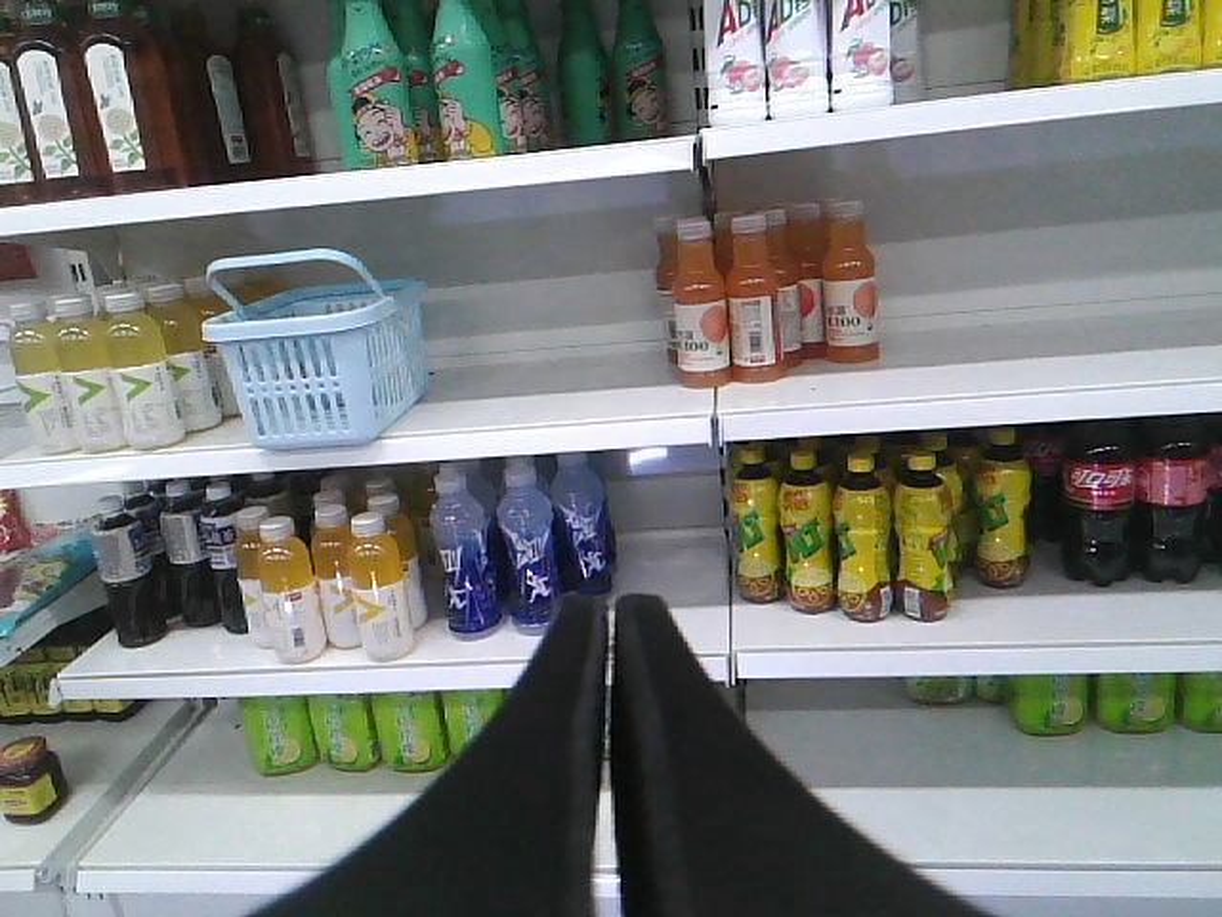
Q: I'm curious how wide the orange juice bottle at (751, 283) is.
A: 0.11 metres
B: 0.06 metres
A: B
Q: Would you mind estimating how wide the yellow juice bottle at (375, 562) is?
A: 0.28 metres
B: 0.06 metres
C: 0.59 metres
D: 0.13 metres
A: B
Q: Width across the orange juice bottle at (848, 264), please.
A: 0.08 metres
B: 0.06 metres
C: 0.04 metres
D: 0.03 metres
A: B
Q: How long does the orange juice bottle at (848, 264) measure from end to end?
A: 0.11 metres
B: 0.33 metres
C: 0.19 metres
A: C
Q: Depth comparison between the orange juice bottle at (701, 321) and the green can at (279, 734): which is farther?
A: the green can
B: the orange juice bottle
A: A
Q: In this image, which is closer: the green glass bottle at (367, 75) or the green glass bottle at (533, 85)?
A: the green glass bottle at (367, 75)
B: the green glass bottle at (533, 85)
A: A
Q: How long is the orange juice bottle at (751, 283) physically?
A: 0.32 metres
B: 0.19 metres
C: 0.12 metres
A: B
